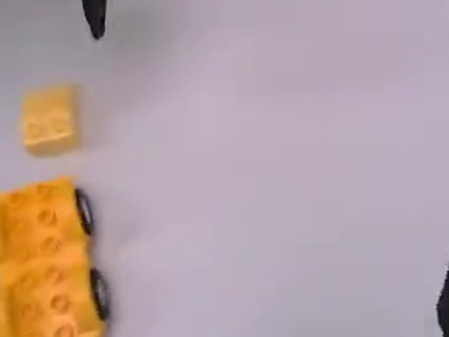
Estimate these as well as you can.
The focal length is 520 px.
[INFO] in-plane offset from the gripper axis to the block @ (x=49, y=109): Left by 92 millimeters, down by 76 millimeters
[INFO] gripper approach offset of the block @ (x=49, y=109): 225 millimeters
